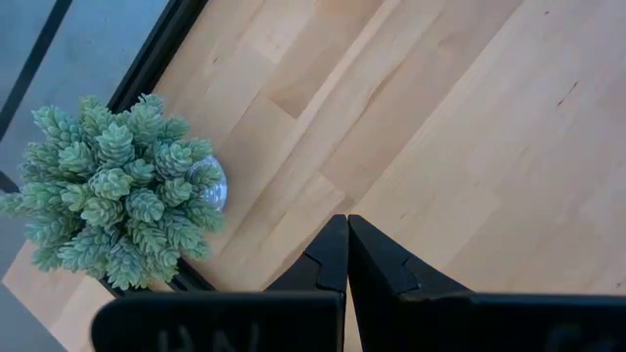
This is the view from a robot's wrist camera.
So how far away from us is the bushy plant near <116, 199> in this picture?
19.4 centimeters

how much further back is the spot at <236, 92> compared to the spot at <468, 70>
4.5 centimeters

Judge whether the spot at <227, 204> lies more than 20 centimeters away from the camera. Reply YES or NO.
YES

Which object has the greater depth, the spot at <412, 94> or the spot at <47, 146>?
the spot at <412, 94>

